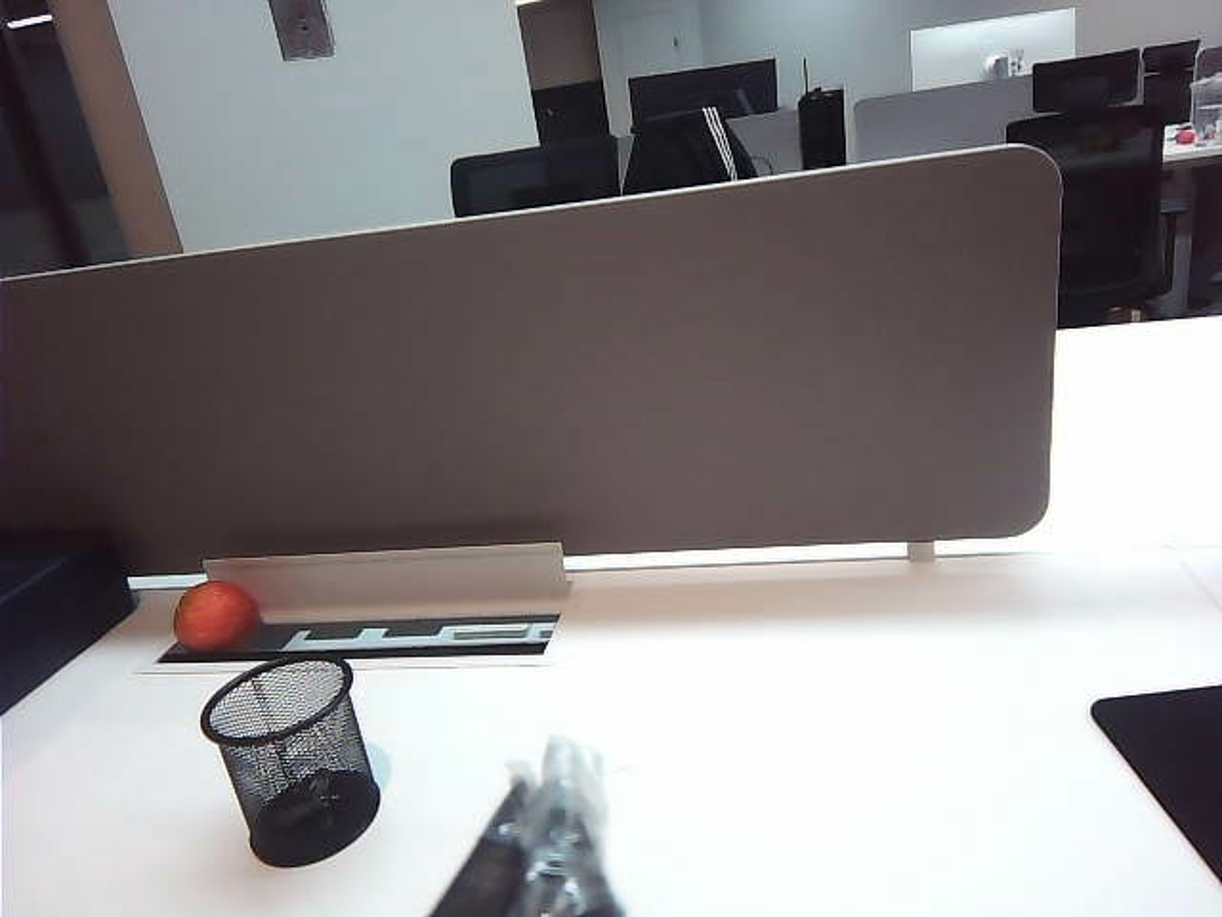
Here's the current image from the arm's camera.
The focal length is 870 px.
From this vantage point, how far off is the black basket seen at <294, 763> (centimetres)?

52.4cm.

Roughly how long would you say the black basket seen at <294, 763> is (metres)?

0.127m.

